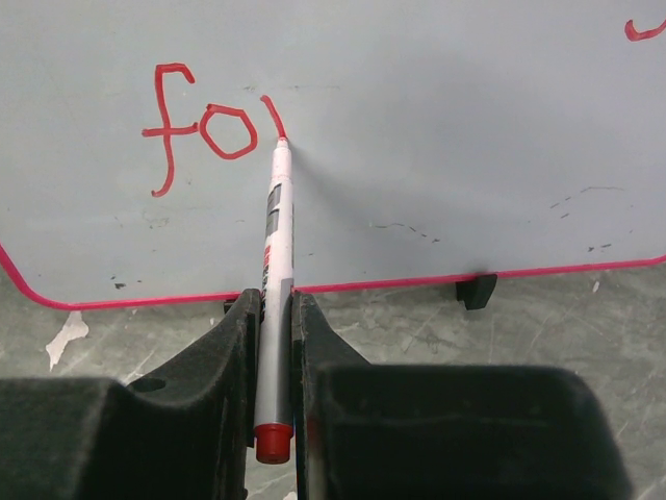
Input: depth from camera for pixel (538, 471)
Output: Maybe 1.2 inches.
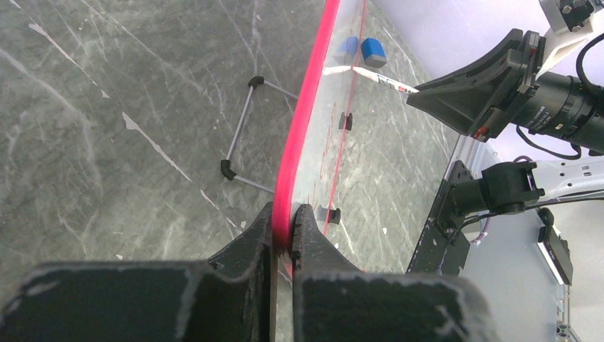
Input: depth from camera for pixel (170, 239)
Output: Maybe 12.3 inches.
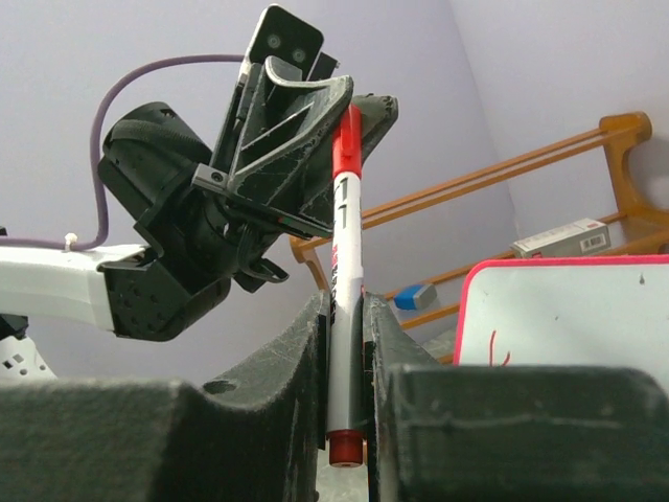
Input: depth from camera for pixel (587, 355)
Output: Maybe 11.3 inches.
